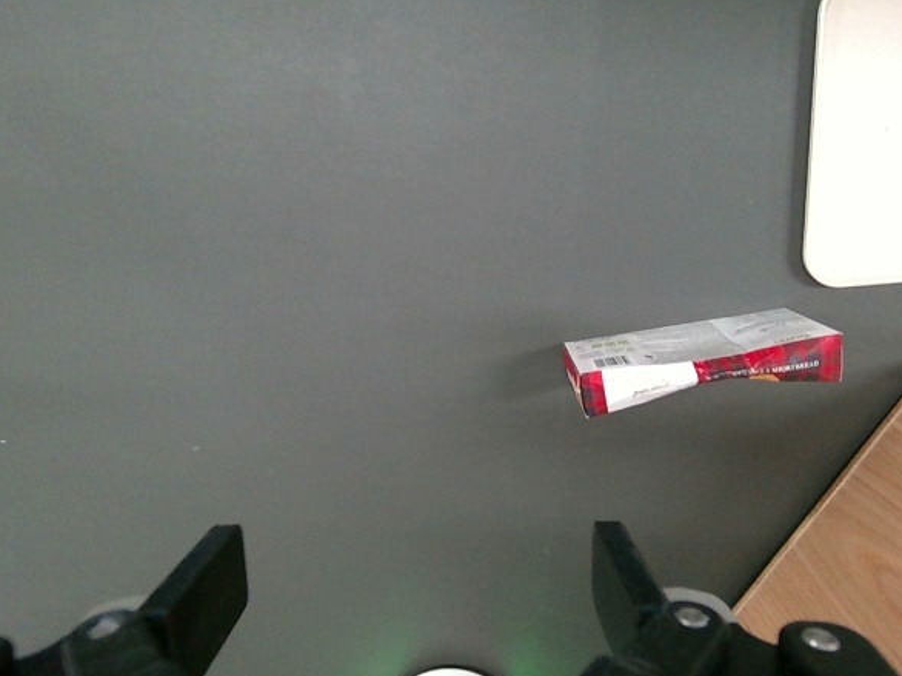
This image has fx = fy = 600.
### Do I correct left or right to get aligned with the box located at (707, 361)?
Right, that's it.

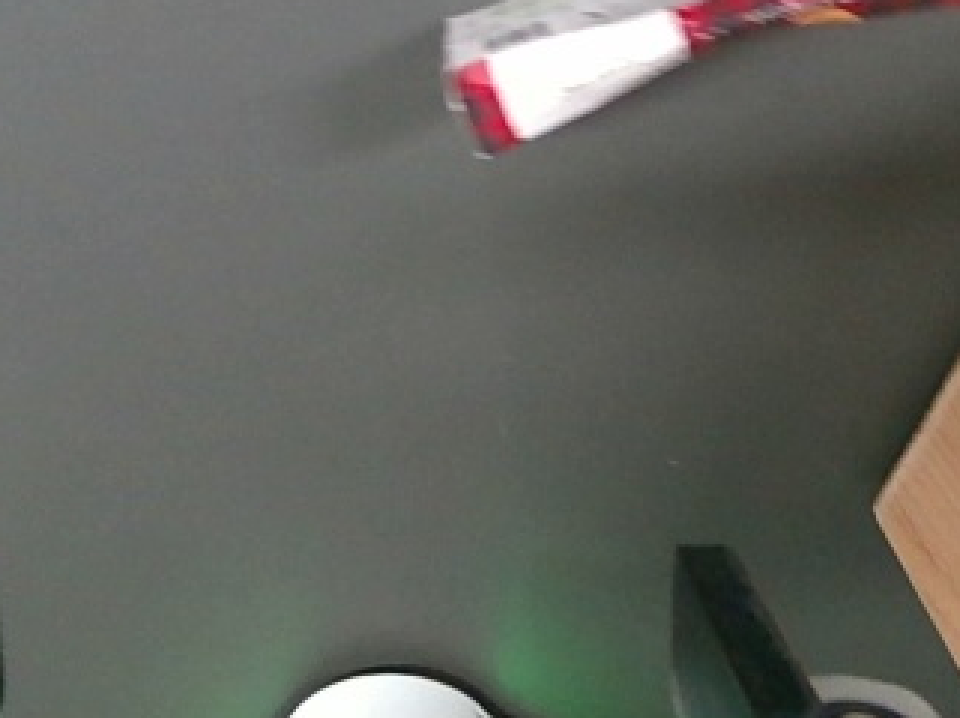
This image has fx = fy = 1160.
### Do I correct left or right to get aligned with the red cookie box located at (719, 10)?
Right, that's it.

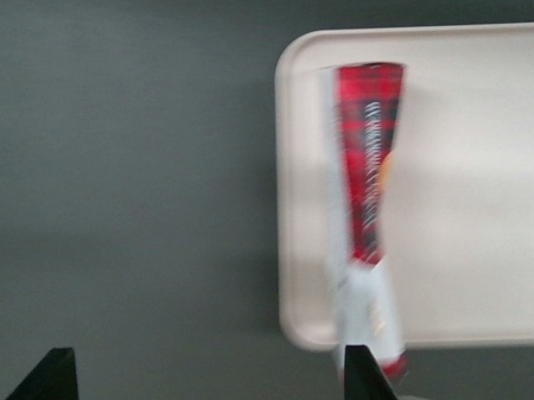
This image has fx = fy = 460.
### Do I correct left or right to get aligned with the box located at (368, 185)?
Right, that's it.

